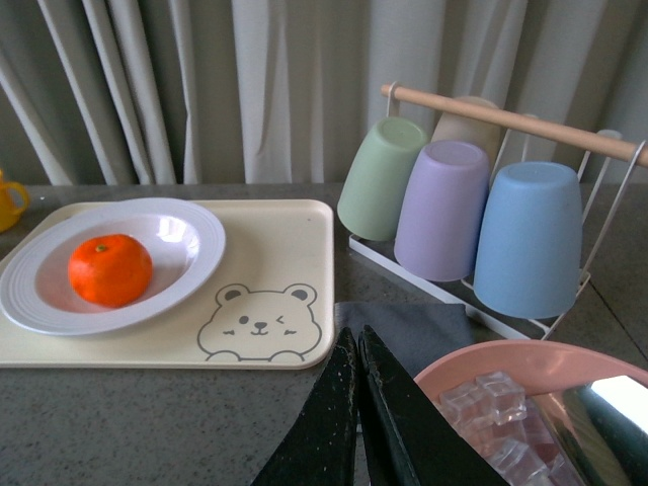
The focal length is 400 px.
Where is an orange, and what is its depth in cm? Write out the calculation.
Position in the image: (111, 265)
Endpoints: (110, 235), (110, 306)
Size in pixels = 306 − 235 = 71 px
Real size ≈ 6.9 cm
Distance from the camera = focal length × real size / size in pixels = 400 × 6.9 / 71 = 38.9 cm
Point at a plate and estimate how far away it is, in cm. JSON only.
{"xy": [180, 233], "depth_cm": 47.3}
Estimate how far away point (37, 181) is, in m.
0.640
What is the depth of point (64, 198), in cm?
59.5
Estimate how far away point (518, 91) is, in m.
0.530
